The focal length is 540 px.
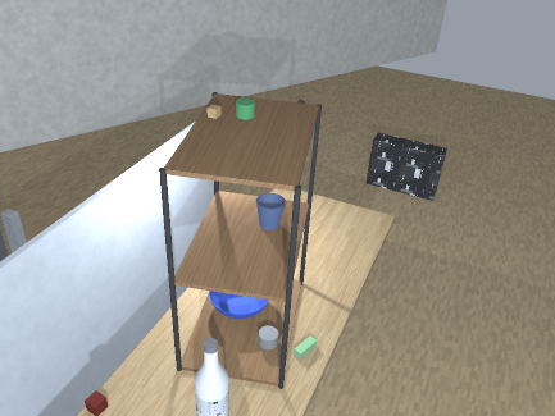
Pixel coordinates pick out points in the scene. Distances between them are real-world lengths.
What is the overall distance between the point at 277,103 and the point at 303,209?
0.322 meters

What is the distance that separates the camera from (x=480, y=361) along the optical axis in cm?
236.2

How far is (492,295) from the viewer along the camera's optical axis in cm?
272.6

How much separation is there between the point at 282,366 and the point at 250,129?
0.601 metres

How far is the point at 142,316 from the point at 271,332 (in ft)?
2.661

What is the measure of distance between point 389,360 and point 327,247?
0.740 m

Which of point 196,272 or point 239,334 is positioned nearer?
point 196,272

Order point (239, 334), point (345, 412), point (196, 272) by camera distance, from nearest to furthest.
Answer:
point (196, 272) < point (239, 334) < point (345, 412)

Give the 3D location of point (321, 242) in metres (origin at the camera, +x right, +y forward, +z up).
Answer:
(0.158, 1.944, -0.126)

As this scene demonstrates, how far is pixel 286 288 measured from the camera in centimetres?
121.7

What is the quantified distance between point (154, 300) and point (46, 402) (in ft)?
1.929

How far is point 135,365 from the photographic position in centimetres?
145.1

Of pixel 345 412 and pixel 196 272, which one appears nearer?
pixel 196 272

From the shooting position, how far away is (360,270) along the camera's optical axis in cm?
182.6

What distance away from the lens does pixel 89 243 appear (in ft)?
5.525

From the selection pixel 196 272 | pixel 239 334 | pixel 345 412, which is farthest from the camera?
pixel 345 412

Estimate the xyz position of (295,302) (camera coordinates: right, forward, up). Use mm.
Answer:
(56, 1665, -295)

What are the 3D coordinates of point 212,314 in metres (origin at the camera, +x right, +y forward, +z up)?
(-0.196, 1.606, -0.319)

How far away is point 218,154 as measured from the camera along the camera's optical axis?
3.801 ft

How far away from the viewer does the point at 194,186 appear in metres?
2.236

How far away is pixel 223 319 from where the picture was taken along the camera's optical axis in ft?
5.221

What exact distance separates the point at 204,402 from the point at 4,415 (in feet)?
2.364
